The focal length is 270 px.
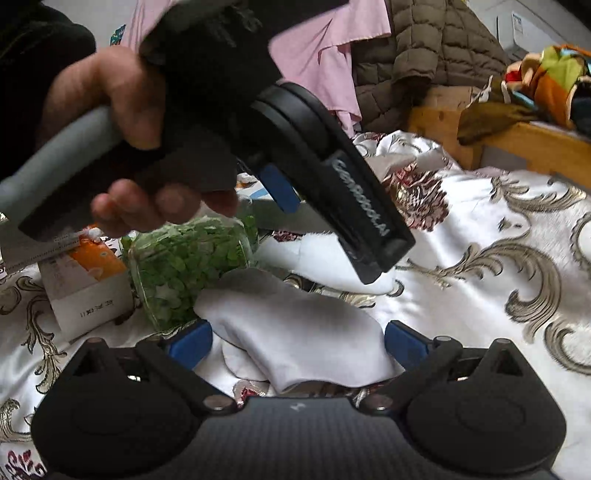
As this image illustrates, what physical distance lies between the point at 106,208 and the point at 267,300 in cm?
10.2

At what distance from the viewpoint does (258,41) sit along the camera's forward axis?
0.072 metres

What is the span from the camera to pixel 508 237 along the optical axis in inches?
7.10

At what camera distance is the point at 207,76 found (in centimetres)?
7.7

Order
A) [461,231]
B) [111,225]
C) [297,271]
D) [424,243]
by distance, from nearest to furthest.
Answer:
[111,225]
[297,271]
[461,231]
[424,243]

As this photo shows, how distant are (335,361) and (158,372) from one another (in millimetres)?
86

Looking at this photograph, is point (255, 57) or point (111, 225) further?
point (111, 225)

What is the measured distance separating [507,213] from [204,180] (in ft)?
0.783

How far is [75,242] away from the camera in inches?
7.47

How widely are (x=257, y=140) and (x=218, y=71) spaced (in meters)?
0.031

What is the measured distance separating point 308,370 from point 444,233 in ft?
0.700

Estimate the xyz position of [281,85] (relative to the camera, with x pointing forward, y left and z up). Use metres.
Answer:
(0.083, 0.006, 0.060)

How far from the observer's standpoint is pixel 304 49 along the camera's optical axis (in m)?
0.888

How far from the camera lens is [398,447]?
0.041m

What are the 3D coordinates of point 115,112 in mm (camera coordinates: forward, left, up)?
(75, 69, 54)

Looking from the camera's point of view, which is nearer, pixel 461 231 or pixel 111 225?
pixel 111 225

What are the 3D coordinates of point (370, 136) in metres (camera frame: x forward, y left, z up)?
(0.698, -0.199, 0.336)

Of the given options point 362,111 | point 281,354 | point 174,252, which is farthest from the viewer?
point 362,111

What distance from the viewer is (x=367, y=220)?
9.4 cm

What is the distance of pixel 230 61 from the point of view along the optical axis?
0.239 feet

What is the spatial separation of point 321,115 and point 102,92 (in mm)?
90

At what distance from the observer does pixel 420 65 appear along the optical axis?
19.56 inches

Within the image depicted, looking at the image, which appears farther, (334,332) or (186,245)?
(186,245)
